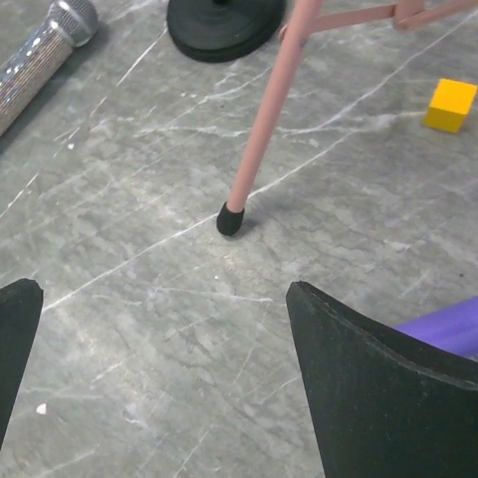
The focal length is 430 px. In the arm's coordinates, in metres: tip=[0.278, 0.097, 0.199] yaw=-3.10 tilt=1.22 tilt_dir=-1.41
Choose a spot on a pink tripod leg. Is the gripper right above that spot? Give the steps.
Pink tripod leg: pixel (229, 221)
Where the gripper would land: (248, 342)
Error right in the picture ≈ -0.007 m
Error up in the picture ≈ 0.090 m
Picture right, in the arm's axes = (cos(yaw), sin(yaw)) = (cos(-3.10), sin(-3.10)) = (-0.999, -0.042)
Picture up, in the arm's axes = (-sin(yaw), cos(yaw)) = (0.042, -0.999)
Move = error right * picture right + error up * picture up = -0.007 * (-0.999, -0.042) + 0.090 * (0.042, -0.999) = (0.011, -0.090) m
Goal = tip + move = (0.278, 0.097) + (0.011, -0.090) = (0.289, 0.007) m
Length of the move = sqrt(0.011^2 + (-0.090)^2) = 0.091 m
Lined up (within 0.02 m)? 0.091 >= 0.02, so no
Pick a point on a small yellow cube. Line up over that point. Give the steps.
Small yellow cube: pixel (455, 94)
Where the gripper would land: (248, 342)
Error right in the picture ≈ 0.162 m
Error up in the picture ≈ 0.166 m
Picture right, in the arm's axes = (cos(yaw), sin(yaw)) = (cos(-3.10), sin(-3.10)) = (-0.999, -0.042)
Picture up, in the arm's axes = (-sin(yaw), cos(yaw)) = (0.042, -0.999)
Move = error right * picture right + error up * picture up = 0.162 * (-0.999, -0.042) + 0.166 * (0.042, -0.999) = (-0.155, -0.173) m
Goal = tip + move = (0.278, 0.097) + (-0.155, -0.173) = (0.123, -0.076) m
Length of the move = sqrt((-0.155)^2 + (-0.173)^2) = 0.232 m
Lined up before the move (within 0.02 m)? 0.232 >= 0.02, so no
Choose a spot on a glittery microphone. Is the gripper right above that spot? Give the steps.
Glittery microphone: pixel (65, 32)
Where the gripper would land: (248, 342)
Error right in the picture ≈ -0.162 m
Error up in the picture ≈ 0.304 m
Picture right, in the arm's axes = (cos(yaw), sin(yaw)) = (cos(-3.10), sin(-3.10)) = (-0.999, -0.042)
Picture up, in the arm's axes = (-sin(yaw), cos(yaw)) = (0.042, -0.999)
Move = error right * picture right + error up * picture up = -0.162 * (-0.999, -0.042) + 0.304 * (0.042, -0.999) = (0.175, -0.297) m
Goal = tip + move = (0.278, 0.097) + (0.175, -0.297) = (0.453, -0.200) m
Length of the move = sqrt(0.175^2 + (-0.297)^2) = 0.345 m
Lined up (within 0.02 m)? 0.345 >= 0.02, so no
